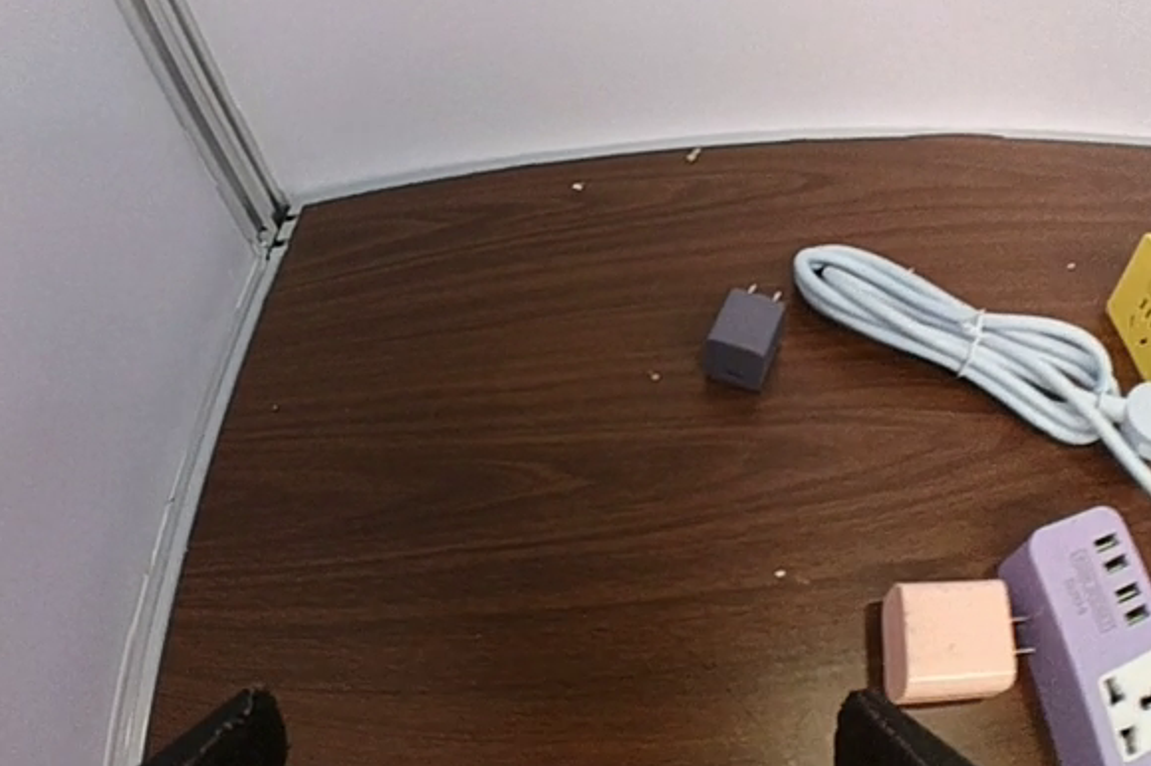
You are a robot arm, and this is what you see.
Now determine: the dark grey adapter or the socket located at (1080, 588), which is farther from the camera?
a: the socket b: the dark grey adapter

b

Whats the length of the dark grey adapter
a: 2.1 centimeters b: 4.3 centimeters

b

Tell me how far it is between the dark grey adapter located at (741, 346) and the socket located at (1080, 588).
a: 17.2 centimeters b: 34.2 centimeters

a

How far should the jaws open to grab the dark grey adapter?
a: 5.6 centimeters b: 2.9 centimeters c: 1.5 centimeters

b

